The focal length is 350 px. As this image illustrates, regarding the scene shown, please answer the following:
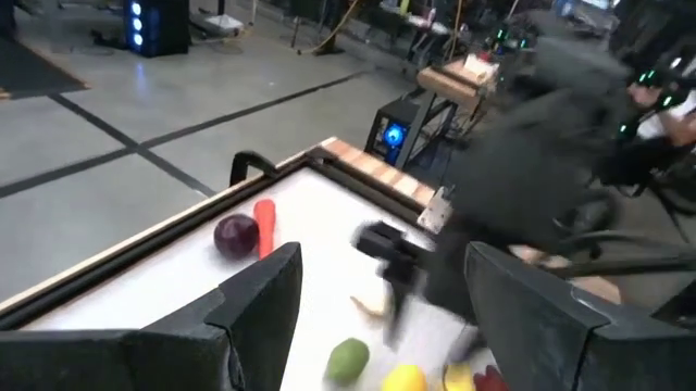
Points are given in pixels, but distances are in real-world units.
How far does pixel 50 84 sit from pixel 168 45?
112.7 cm

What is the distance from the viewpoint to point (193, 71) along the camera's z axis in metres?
3.182

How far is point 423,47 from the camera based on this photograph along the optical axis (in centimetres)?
467.4

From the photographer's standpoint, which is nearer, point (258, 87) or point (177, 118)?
point (177, 118)

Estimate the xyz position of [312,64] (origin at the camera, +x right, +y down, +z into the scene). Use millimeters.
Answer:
(-473, -1643, 4284)

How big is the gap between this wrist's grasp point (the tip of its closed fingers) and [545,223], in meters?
0.130

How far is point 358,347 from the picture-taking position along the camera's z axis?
0.437 m

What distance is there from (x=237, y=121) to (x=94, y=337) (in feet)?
9.338

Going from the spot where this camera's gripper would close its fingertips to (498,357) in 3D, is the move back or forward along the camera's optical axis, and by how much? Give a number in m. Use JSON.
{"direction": "back", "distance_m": 0.023}

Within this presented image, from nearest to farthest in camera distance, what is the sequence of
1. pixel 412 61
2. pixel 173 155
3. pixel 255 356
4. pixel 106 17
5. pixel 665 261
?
pixel 255 356 → pixel 665 261 → pixel 173 155 → pixel 106 17 → pixel 412 61

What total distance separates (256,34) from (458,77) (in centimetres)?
350.2

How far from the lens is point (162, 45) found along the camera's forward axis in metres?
3.168

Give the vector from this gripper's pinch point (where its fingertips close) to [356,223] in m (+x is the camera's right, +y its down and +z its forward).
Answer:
(-0.001, 0.028, 0.587)

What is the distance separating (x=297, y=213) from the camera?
668 millimetres

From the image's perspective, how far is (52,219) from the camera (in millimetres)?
1513

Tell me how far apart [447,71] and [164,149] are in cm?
177.2

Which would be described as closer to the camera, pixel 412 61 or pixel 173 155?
pixel 173 155

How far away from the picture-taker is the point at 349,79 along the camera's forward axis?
13.839 ft

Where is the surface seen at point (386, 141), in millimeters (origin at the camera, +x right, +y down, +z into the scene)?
(236, -387, 2369)

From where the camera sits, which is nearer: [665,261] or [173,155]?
[665,261]

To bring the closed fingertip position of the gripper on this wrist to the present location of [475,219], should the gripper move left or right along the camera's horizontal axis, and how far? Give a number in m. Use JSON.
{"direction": "right", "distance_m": 0.060}

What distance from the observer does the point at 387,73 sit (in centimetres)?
489.5

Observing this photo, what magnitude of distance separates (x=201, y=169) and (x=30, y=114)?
1.035 meters

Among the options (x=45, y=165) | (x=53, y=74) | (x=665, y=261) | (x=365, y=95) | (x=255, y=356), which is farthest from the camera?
(x=365, y=95)

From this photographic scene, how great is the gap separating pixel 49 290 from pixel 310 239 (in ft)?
1.169

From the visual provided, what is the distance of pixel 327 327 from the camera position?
49.3 centimetres

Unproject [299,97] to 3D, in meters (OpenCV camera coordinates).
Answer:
(-0.497, -0.980, 3.376)
